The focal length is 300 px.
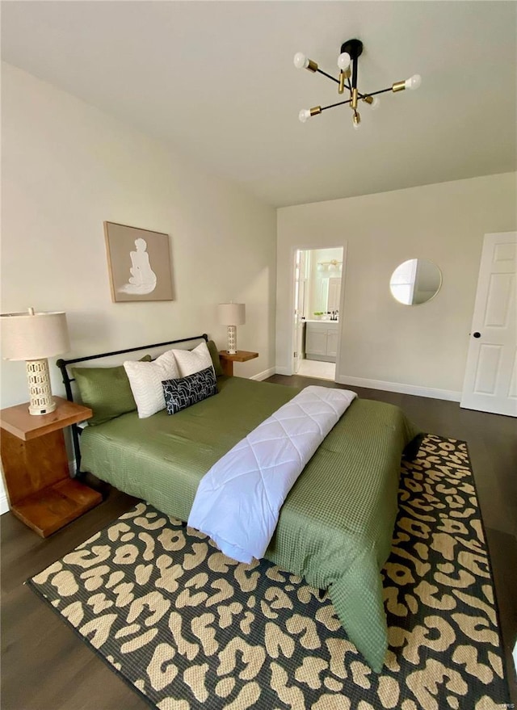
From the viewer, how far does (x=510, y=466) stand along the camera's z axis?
259cm

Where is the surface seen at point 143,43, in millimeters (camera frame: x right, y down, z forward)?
(-632, -1712, 1646)

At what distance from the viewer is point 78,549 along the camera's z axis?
5.84 ft

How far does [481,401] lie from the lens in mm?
3729

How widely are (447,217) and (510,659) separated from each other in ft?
13.5

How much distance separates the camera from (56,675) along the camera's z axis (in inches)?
47.5

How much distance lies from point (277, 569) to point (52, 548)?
1.35 m

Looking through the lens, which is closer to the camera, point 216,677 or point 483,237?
point 216,677

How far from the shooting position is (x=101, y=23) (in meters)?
1.52

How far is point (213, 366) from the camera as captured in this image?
326cm

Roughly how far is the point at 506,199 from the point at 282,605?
14.8 feet

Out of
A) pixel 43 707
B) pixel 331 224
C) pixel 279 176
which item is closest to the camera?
pixel 43 707

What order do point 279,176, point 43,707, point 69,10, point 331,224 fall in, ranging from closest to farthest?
point 43,707 < point 69,10 < point 279,176 < point 331,224

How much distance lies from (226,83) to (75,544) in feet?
10.0

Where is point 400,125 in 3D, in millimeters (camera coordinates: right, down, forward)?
(1147, -1857, 2428)

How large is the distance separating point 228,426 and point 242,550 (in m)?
0.85

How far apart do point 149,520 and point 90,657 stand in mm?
759

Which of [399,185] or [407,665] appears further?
[399,185]

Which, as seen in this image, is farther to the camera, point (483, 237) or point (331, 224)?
point (331, 224)

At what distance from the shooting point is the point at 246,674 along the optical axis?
1200 mm

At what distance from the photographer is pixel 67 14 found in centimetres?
148

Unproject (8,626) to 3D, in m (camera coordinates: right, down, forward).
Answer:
(-1.15, 1.25, 1.38)

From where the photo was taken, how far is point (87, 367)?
234 centimetres
